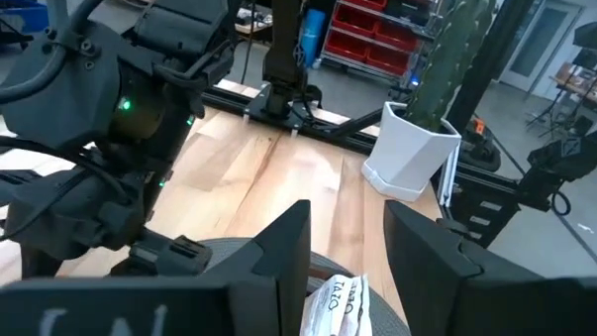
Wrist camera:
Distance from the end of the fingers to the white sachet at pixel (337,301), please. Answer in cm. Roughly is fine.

19

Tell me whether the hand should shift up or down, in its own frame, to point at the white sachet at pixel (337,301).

down

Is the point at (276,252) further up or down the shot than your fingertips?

down

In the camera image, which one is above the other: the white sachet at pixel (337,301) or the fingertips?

the fingertips

